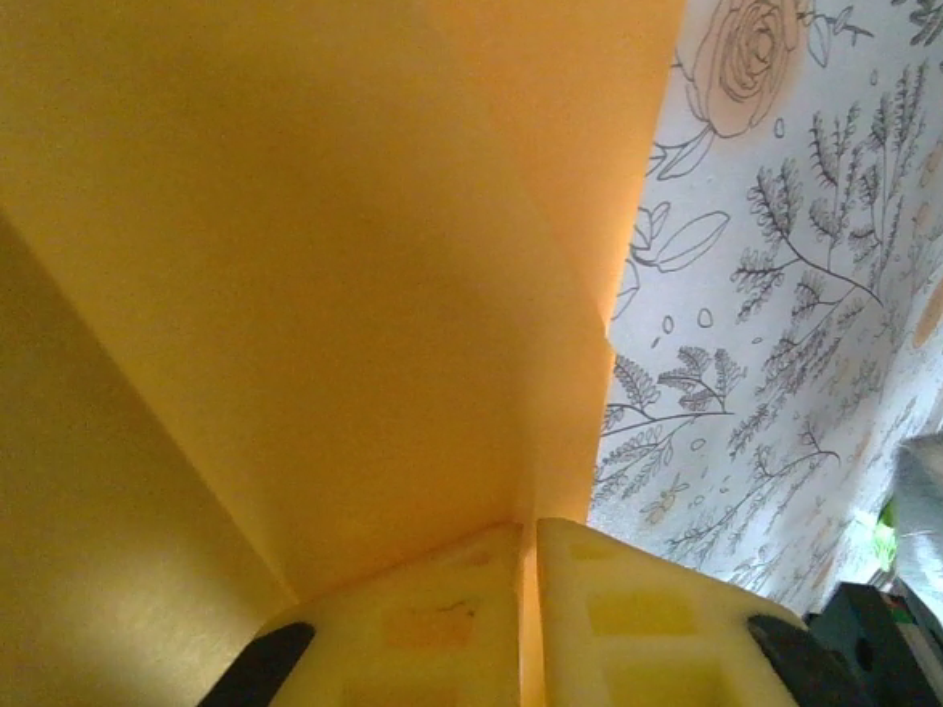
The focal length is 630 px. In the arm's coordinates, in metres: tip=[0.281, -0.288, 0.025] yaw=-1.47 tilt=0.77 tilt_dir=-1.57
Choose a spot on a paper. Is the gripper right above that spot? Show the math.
Paper: at (323, 257)
Where the gripper would land: (492, 519)
Error right in the image: about -0.019 m
Error up in the image: about 0.052 m
Image right, in the arm's axes = (cos(yaw), sin(yaw)) = (cos(-1.47), sin(-1.47)) = (0.101, -0.995)
Image up, in the arm's axes = (-sin(yaw), cos(yaw)) = (0.995, 0.101)
Move = error right * image right + error up * image up = -0.019 * (0.101, -0.995) + 0.052 * (0.995, 0.101) = (0.050, 0.024) m
New position = tip + move = (0.281, -0.288) + (0.050, 0.024) = (0.331, -0.264) m
Distance to move = sqrt(0.050^2 + 0.024^2) = 0.055 m
Lined up (within 0.02 m)? 0.055 >= 0.02, so no
